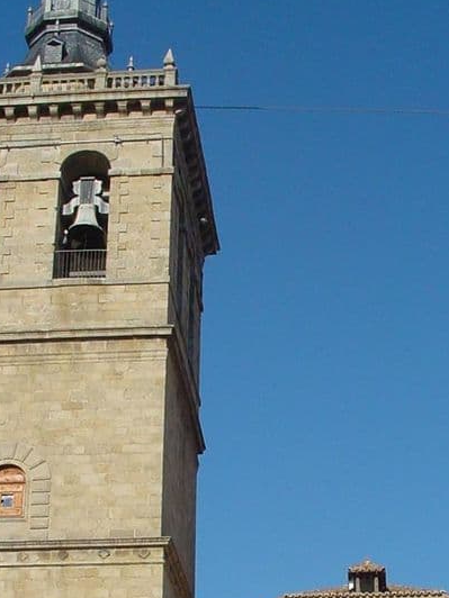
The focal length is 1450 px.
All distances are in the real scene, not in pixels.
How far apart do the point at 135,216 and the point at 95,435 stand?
4.60 metres

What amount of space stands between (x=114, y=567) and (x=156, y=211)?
717 centimetres

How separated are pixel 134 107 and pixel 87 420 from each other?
266 inches

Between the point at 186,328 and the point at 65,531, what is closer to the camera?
the point at 65,531

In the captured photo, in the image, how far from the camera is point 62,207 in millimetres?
28577

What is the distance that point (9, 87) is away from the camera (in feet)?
98.0

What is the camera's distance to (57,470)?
25.6 m

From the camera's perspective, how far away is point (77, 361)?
87.2 ft

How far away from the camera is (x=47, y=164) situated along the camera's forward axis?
2880 centimetres

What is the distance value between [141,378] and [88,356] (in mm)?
1108

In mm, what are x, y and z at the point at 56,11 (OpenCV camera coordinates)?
(-3840, -6564, 34234)

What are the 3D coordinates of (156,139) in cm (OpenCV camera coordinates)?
(-132, -309, 2887)

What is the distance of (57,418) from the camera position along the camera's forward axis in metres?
26.1

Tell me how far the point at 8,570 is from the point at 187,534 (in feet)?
16.5

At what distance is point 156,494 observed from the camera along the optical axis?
82.3ft

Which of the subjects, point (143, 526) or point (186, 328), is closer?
point (143, 526)

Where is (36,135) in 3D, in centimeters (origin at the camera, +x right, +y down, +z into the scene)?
(-370, -320, 2915)

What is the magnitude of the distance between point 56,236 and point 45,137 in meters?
2.24

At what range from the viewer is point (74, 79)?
97.7 ft

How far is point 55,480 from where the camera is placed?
25493mm
